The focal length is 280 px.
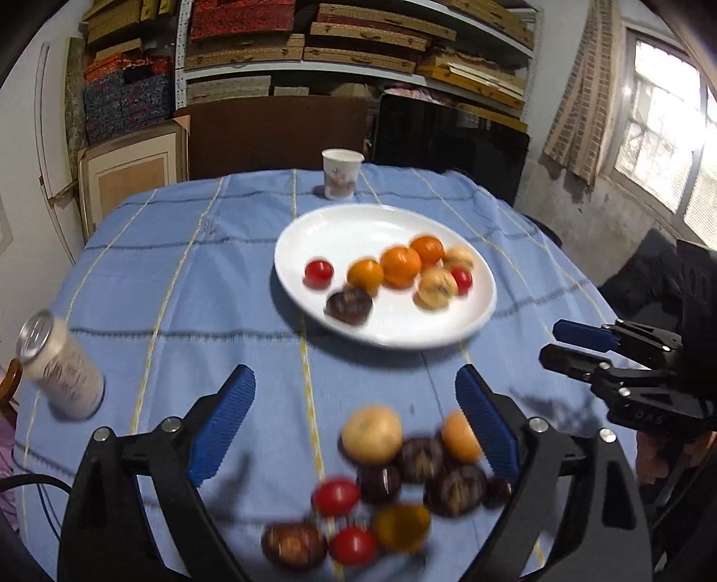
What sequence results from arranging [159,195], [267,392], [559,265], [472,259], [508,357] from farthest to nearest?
[159,195]
[559,265]
[472,259]
[508,357]
[267,392]

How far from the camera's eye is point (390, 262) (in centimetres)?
29.1

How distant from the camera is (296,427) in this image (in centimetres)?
18.8

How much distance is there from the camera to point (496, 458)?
0.068 m

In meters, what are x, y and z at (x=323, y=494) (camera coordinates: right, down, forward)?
(-0.019, 0.123, 0.137)

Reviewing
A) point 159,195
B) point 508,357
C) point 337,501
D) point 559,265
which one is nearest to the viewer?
point 337,501

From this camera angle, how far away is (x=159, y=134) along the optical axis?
821mm

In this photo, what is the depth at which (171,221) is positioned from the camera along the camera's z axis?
1.228ft

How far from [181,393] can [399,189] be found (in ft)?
1.753

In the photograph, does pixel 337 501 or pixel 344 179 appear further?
pixel 344 179

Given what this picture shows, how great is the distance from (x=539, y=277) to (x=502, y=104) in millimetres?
1456

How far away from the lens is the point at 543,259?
0.415 metres

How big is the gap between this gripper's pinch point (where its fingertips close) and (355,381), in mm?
102

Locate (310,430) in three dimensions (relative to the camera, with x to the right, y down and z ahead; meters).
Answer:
(-0.033, 0.102, 0.189)

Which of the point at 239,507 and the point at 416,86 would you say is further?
the point at 416,86

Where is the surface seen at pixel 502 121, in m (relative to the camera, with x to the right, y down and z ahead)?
(0.844, -0.994, 1.179)

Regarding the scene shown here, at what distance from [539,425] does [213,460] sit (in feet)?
0.342

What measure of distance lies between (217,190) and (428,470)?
1.812 feet

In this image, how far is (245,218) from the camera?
0.399 m

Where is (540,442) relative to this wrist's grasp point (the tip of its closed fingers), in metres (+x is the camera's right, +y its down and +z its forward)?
(0.054, 0.007, -0.073)

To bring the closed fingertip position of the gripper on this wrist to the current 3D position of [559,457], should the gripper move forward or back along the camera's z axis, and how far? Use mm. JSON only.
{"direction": "back", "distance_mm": 81}

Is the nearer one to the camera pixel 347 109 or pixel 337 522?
pixel 337 522

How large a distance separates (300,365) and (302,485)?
0.103 metres

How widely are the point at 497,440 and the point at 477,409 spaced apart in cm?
1.7

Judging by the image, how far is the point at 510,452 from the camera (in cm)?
6.2

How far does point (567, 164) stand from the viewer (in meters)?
1.031

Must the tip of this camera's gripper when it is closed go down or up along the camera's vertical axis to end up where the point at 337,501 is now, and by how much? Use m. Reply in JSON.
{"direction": "down", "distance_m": 0.092}
